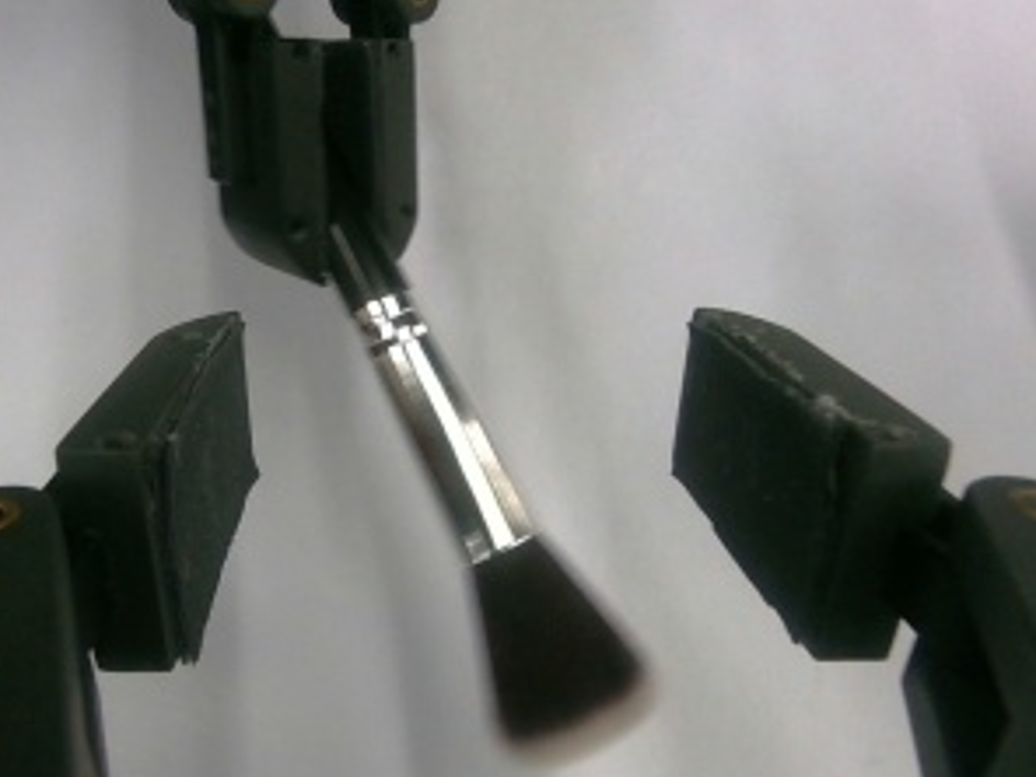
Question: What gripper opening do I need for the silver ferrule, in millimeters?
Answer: 10

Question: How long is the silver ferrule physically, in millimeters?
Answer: 45

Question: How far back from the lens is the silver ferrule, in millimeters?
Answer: 121

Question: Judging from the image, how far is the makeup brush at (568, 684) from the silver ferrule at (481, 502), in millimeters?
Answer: 30

